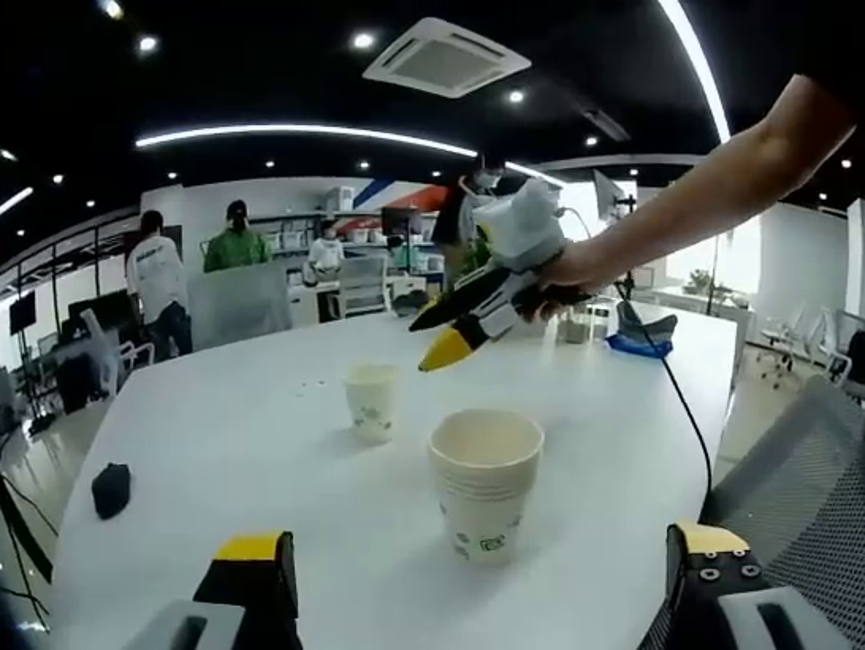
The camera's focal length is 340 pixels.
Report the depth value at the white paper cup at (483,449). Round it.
9 in.
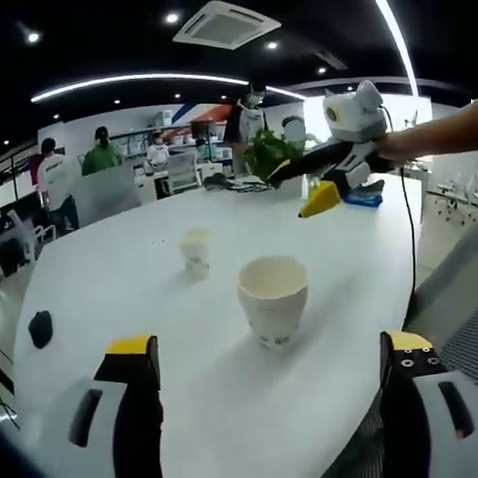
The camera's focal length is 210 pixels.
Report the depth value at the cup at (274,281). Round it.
9 in.
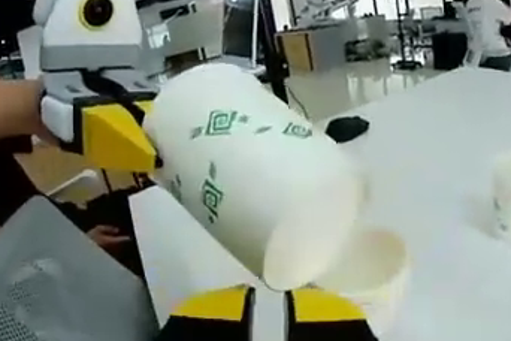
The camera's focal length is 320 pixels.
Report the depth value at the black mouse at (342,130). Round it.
24 in.
